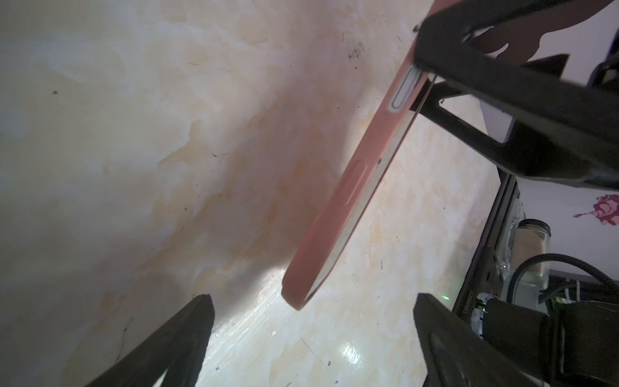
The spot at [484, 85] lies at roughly 7.1cm from the camera.
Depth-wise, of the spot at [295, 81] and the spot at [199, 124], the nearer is the spot at [199, 124].
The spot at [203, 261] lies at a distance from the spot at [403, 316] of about 18.8cm.
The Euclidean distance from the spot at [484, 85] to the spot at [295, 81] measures 11.2cm.
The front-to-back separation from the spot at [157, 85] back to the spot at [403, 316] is 10.0cm.
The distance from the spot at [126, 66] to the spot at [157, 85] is 1.3cm.
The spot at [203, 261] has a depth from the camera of 11.1cm.
